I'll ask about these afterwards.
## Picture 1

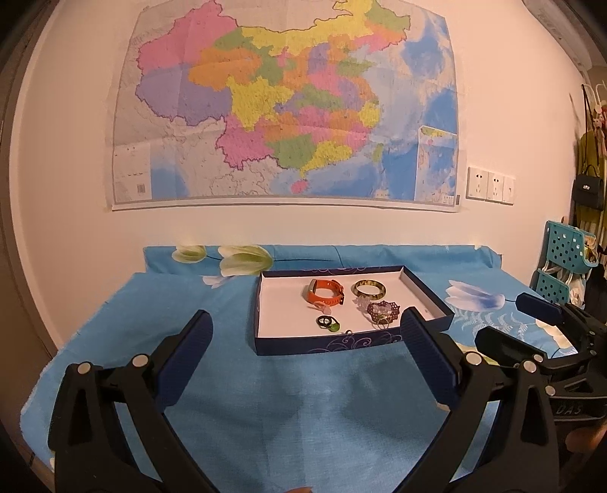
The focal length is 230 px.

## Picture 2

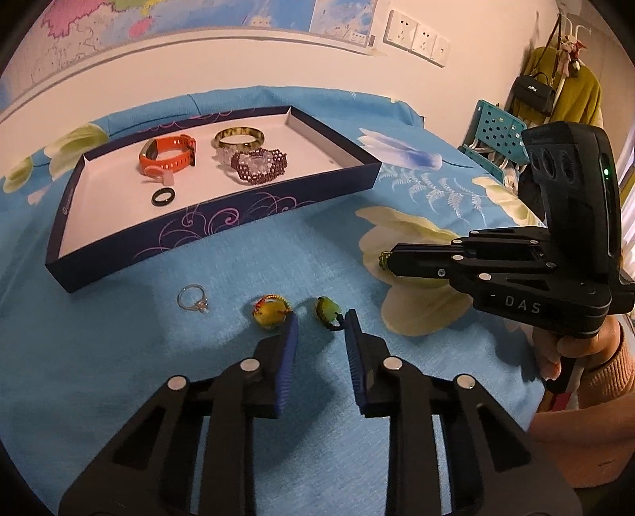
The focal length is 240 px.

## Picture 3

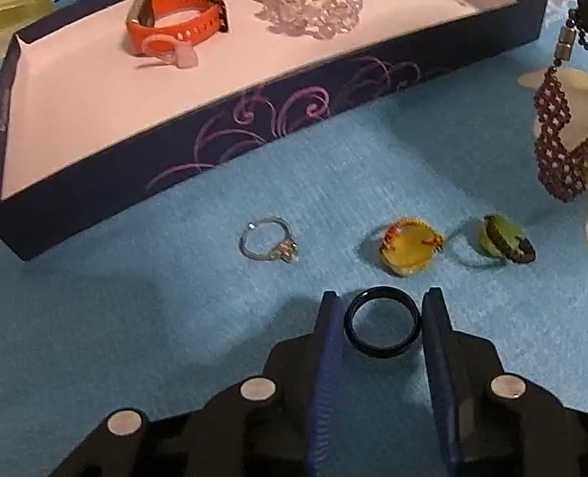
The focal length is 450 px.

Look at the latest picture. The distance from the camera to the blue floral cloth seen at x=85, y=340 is 14.2 centimetres.
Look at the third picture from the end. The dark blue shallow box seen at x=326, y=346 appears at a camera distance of 27.5 centimetres.
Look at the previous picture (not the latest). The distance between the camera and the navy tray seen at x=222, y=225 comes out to 16.5 centimetres.
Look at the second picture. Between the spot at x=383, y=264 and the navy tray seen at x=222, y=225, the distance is 12.1 centimetres.
